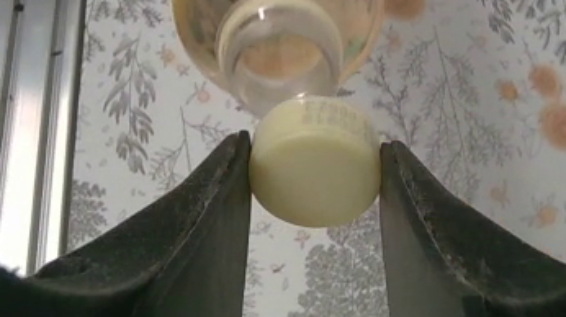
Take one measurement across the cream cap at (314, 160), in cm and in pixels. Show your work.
Physical span ≈ 3.0 cm
Endpoints: (314, 97), (314, 227)
Apparent span = 227 − 97 = 130 px
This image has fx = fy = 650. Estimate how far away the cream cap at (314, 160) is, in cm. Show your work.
Distance = focal length × physical span / apparent span = 650 × 3.0 / 130 = 15.0 cm
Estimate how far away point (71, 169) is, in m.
0.44
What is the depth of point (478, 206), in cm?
48.4
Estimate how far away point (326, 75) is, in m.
0.16
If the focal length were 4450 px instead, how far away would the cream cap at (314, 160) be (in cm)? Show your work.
Distance = focal length × physical span / apparent span = 4450 × 3.0 / 130 = 102.7 cm
